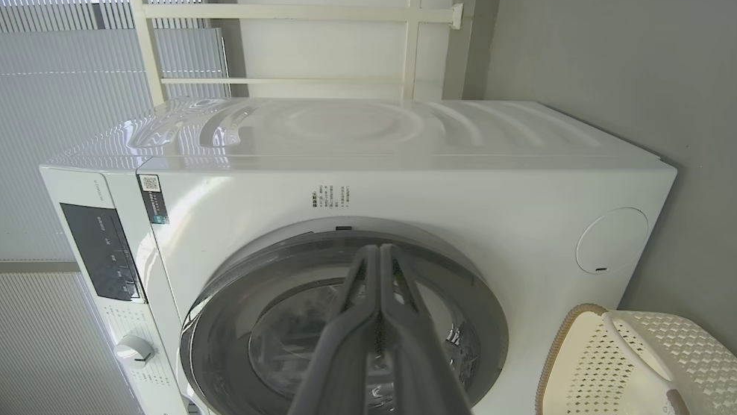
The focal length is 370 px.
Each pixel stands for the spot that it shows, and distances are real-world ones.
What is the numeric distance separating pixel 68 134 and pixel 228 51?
58.8cm

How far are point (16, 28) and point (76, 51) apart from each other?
0.568ft

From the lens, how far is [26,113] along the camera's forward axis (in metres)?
1.065

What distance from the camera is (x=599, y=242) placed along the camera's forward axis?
1.446 feet

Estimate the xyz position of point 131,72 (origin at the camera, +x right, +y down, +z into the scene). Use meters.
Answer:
(-0.692, -0.393, 1.033)

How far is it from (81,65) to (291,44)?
618 millimetres

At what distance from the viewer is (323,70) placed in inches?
40.81

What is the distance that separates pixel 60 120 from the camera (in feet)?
3.526

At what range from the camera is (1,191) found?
116.2 centimetres

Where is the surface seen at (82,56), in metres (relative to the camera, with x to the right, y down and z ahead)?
(-0.823, -0.434, 1.004)

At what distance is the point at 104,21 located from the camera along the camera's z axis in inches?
38.24

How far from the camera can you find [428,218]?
41.1 cm

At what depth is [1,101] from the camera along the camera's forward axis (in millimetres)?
1045

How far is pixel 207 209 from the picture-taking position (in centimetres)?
39.2

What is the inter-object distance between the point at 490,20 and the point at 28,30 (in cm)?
128.4

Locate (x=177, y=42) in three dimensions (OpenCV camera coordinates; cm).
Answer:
(-52.7, -45.5, 97.8)
